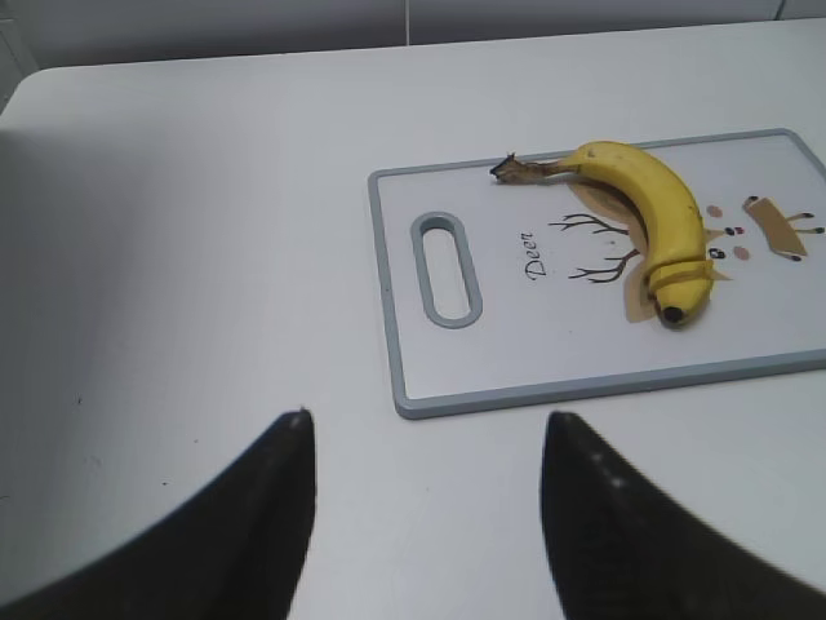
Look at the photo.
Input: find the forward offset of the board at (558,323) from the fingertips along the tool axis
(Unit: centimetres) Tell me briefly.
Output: Looks like 28.6cm.
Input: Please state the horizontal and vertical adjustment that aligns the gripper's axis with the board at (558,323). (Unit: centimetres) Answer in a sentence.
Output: Go 8.9cm to the right and 9.6cm down.
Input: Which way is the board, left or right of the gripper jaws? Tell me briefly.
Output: Hmm, right.
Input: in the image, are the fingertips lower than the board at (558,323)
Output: Yes.
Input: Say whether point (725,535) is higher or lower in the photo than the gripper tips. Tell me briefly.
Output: In the photo, point (725,535) appears lower than the gripper tips.
